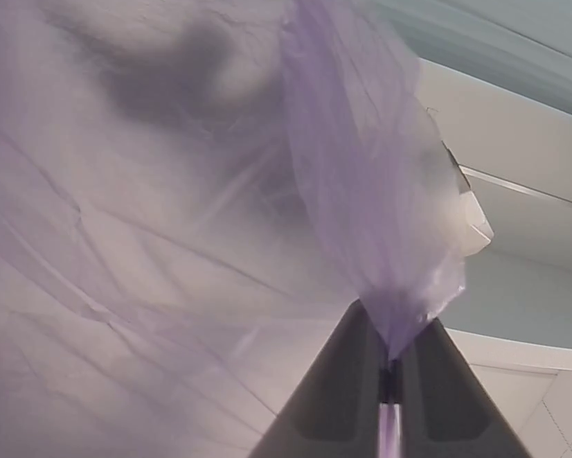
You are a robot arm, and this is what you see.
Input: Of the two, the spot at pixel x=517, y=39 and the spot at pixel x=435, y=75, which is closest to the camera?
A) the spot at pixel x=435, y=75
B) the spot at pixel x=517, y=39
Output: B
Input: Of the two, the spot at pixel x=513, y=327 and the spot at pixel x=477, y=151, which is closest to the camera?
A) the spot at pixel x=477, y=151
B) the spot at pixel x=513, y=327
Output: B
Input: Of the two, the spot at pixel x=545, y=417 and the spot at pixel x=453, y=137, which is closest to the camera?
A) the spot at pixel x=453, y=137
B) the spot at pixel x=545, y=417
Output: A
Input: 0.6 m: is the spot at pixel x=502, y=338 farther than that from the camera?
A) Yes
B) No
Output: A
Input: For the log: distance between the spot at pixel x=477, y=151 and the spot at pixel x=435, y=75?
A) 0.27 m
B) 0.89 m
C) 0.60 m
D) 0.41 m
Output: C
